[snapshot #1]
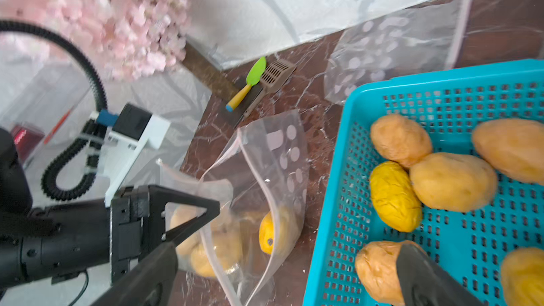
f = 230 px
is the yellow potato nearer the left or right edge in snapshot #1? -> right
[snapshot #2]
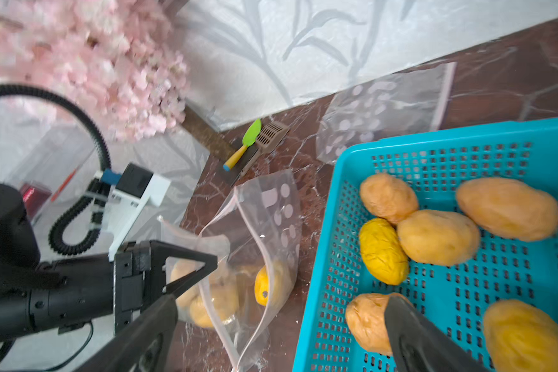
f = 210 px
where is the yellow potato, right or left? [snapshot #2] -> right
